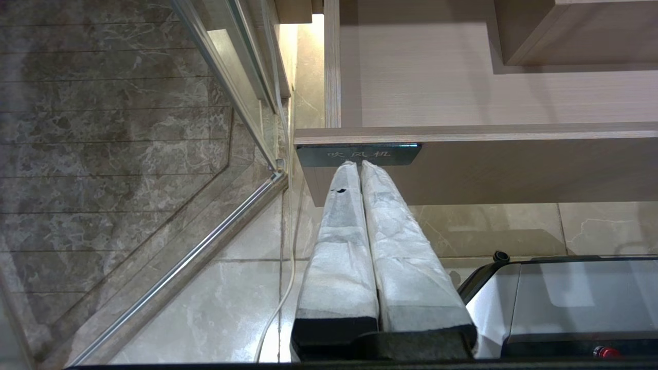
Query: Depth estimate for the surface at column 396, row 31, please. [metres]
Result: 0.488m
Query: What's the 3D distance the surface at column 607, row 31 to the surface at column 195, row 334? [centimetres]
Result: 76.5cm
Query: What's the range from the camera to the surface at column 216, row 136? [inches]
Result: 27.0in
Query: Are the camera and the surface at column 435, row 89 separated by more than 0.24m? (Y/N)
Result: Y
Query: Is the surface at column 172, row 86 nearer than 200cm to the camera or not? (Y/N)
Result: Y
